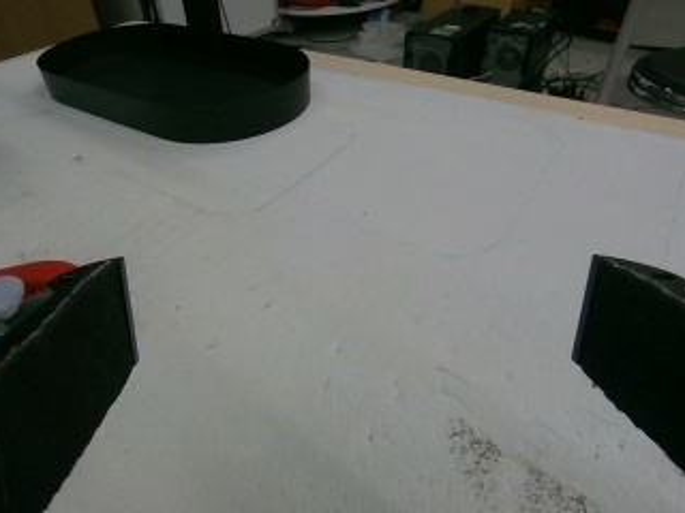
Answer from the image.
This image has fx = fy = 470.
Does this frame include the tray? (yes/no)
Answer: Yes
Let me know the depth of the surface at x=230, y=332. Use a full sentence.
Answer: From the lens, the surface at x=230, y=332 is about 20.9 cm away.
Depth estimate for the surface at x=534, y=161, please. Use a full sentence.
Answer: The z-distance from the camera to the surface at x=534, y=161 is 31.9 cm.
